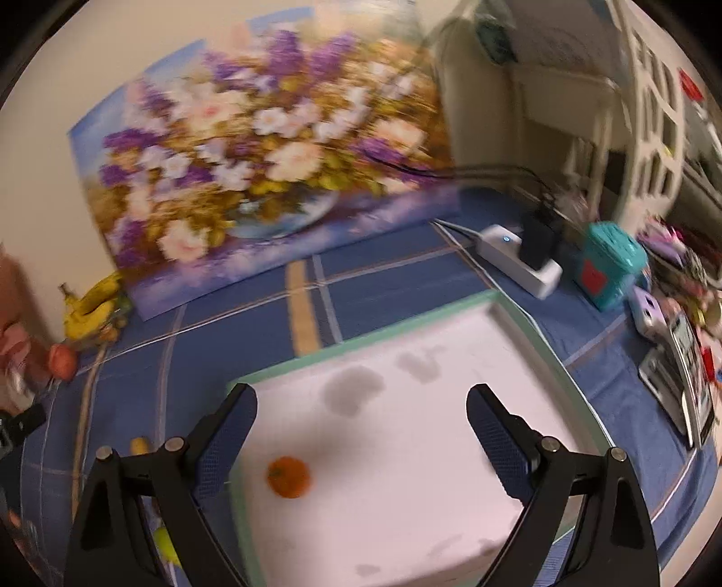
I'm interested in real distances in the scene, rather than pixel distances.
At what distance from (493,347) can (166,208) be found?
459mm

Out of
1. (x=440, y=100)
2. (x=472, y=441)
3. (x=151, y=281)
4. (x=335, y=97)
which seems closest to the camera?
(x=472, y=441)

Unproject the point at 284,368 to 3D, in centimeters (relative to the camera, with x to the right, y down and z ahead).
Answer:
(-7.1, 5.5, 25.2)

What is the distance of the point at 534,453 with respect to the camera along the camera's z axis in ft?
0.200

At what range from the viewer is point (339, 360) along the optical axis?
263 millimetres

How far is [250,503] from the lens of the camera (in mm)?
185

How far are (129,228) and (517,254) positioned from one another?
1.828 ft

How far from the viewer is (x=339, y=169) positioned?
0.352 meters

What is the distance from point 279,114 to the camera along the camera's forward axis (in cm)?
29.1

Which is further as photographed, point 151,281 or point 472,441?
point 151,281

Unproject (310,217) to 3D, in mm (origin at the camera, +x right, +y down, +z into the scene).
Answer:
(-71, -133, 381)

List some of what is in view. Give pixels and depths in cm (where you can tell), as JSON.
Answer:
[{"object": "tray", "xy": [361, 348], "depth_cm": 26.1}, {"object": "power strip", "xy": [517, 265], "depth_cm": 29.7}, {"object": "orange", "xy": [289, 477], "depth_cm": 17.5}, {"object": "teal box", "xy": [608, 265]}]

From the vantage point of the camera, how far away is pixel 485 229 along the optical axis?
39.5cm

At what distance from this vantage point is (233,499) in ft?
0.613

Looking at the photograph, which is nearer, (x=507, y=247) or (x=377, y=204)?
(x=507, y=247)

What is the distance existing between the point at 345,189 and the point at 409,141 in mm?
121

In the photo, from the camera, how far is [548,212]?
233 millimetres

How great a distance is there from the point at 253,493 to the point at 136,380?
0.262 m
